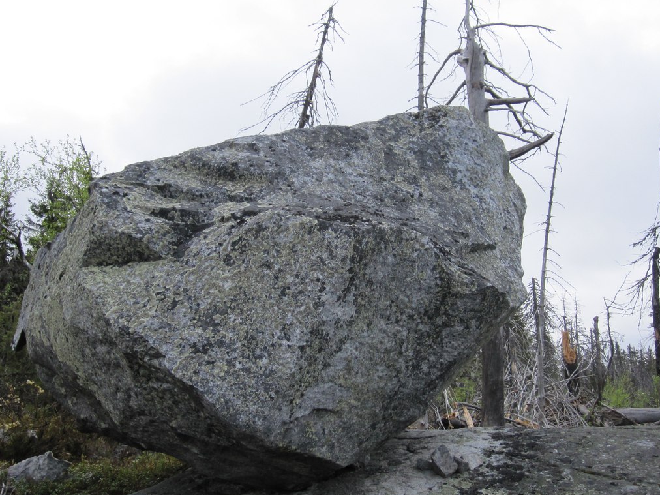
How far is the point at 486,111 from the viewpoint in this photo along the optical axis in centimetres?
953

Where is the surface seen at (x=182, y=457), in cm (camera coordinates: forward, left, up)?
(474, 111, -158)

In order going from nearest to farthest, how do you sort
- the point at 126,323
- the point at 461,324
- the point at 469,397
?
1. the point at 126,323
2. the point at 461,324
3. the point at 469,397

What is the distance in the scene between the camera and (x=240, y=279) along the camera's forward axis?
4.12 m

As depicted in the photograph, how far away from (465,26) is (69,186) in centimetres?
1902

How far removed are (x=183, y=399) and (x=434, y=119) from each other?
3410mm

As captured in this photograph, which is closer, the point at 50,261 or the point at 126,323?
the point at 126,323

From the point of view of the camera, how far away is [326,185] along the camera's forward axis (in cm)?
508

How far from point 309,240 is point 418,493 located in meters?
2.05

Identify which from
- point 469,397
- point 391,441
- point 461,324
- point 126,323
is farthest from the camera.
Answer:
point 469,397

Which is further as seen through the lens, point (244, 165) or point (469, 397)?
point (469, 397)

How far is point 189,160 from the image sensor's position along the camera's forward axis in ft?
17.0

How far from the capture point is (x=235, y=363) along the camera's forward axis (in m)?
3.94

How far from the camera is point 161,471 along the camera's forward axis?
6514 millimetres

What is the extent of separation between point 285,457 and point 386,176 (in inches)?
94.9

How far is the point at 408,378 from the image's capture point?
4.62 meters

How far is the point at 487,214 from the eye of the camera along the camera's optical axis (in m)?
5.53

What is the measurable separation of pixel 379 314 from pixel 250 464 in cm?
142

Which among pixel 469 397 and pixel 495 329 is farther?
pixel 469 397

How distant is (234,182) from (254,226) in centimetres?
93

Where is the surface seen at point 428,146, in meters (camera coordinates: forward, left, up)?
(5.66, -0.88, 0.91)

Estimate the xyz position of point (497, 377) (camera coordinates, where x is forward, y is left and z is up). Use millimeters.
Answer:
(7946, -2112, -1638)

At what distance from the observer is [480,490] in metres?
4.56
